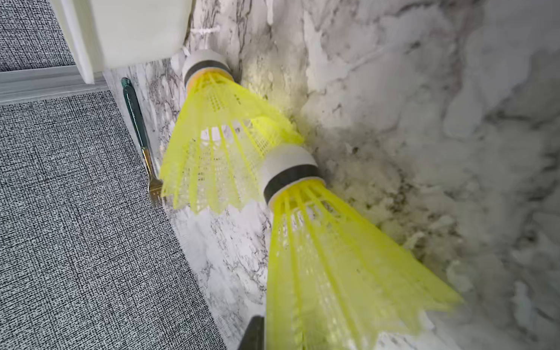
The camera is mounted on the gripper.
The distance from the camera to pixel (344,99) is 9.5 centimeters.
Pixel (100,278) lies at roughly 48.8 centimeters from the camera.
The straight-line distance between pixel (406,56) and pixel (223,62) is 9.8 centimeters.
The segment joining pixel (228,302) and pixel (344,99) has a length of 32.3 centimeters.
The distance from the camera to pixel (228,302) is 33.9 centimeters.
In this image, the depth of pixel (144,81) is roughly 31.6 centimeters.
